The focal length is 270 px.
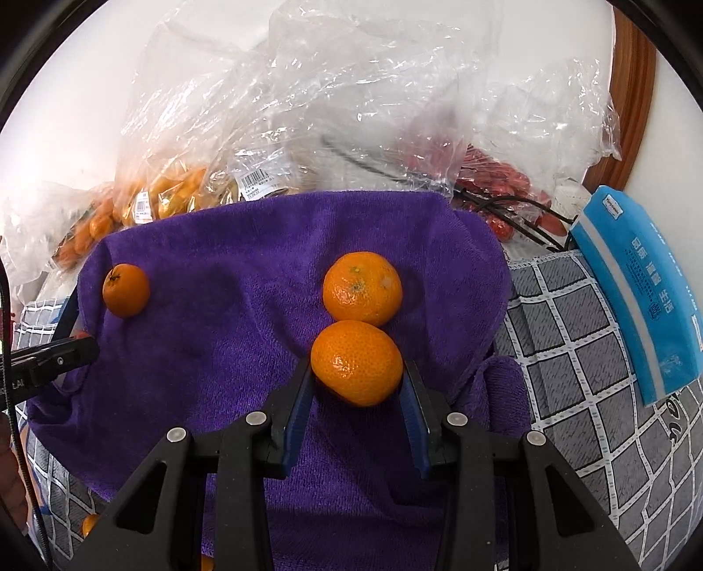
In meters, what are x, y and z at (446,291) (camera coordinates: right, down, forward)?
(0.049, -0.004, 0.142)

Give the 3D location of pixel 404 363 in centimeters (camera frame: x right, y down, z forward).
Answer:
(2.0, 2.7, 11.2)

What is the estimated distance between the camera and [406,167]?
186 mm

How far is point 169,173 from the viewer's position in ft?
0.717

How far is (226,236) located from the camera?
0.183 metres

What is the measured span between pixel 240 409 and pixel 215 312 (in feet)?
0.222

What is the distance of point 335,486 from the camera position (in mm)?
101

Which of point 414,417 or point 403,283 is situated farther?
point 403,283

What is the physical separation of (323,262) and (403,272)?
5.0 cm

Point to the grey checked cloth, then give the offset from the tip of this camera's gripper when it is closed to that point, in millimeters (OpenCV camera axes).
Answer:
[584,351], offset (142, -4, -6)

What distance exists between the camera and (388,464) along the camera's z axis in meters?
0.105

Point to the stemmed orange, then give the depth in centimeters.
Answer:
(125, 290), 14.2 centimeters

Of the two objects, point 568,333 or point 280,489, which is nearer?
point 280,489

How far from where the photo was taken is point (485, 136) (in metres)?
0.220

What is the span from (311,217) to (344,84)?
0.313 feet

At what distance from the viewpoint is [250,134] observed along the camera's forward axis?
178 mm

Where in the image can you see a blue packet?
(641,290)

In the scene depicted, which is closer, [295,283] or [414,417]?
[414,417]

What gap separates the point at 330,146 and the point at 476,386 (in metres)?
0.187

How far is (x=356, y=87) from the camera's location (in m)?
0.133

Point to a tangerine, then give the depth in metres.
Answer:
(356,361), 0.101 metres
